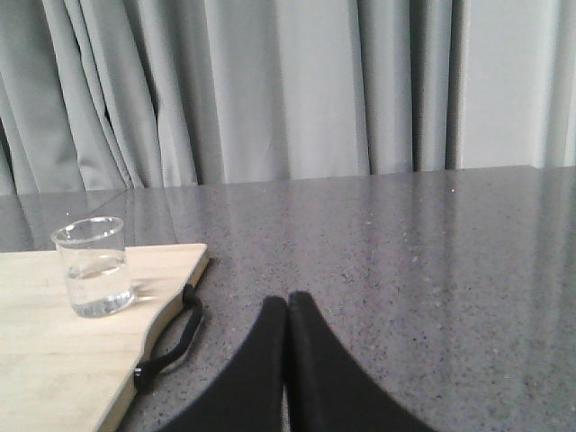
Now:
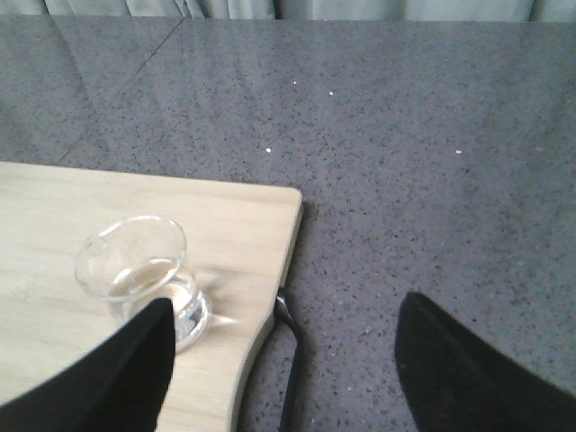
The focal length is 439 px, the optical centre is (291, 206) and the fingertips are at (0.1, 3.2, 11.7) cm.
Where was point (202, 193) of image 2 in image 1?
[134, 251]
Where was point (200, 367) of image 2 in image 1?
[125, 317]
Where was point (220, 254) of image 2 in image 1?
[145, 274]
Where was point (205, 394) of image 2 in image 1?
[128, 327]
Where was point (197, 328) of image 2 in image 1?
[126, 303]
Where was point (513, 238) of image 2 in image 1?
[347, 258]
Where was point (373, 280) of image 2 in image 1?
[255, 284]
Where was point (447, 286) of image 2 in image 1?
[304, 281]
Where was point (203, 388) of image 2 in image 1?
[127, 324]
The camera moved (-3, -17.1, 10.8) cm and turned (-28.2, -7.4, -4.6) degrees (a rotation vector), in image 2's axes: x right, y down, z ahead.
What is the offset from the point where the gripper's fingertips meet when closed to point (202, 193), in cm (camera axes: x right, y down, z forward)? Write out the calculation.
In image 1: (134, 251)
Lens distortion: small
Corrected for the turn = (134, 251) rotated by (28.2, 7.4, 4.6) degrees = (192, 16)
Parallax in y = 16 - 193 = -177 px
Pixels from centre = 16 - 206 = -190 px
Depth = (focal length * move down - pixels from centre * move ahead) / parallax = (439 * (-17.1) - (-190) * 10.8) / (-177) = (-7506.9 - (-2052)) / (-177) = -5454.9 / (-177) = 30.8 cm
Right of the camera = (x - centre x) * depth / focal length = (202 - 291) * 30.8 / 439 = -6.2 cm
Down from the camera = (y - centre y) * depth / focal length = (193 - 206) * 30.8 / 439 = -0.9 cm
Offset = (right, down, depth) - fingertips = (-6.2, -0.9, 30.8) - (0.1, 3.2, 11.7) = (-6.3, -4.1, 19.1) cm
Would the fingertips close on that exact spot? no
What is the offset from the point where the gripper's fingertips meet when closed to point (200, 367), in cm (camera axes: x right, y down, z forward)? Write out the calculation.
In image 1: (125, 317)
Lens distortion: small
Corrected for the turn = (125, 317) rotated by (28.2, 7.4, 4.6) degrees = (188, 85)
Parallax in y = 85 - 367 = -282 px
Pixels from centre = 85 - 206 = -121 px
Depth = (focal length * move down - pixels from centre * move ahead) / parallax = (439 * (-17.1) - (-121) * 10.8) / (-282) = (-7506.9 - (-1306.8)) / (-282) = -6200.1 / (-282) = 22.0 cm
Right of the camera = (x - centre x) * depth / focal length = (200 - 291) * 22.0 / 439 = -4.6 cm
Down from the camera = (y - centre y) * depth / focal length = (367 - 206) * 22.0 / 439 = 8.1 cm
Offset = (right, down, depth) - fingertips = (-4.6, 8.1, 22.0) - (0.1, 3.2, 11.7) = (-4.7, 4.9, 10.3) cm
Would the fingertips close on that exact spot? no
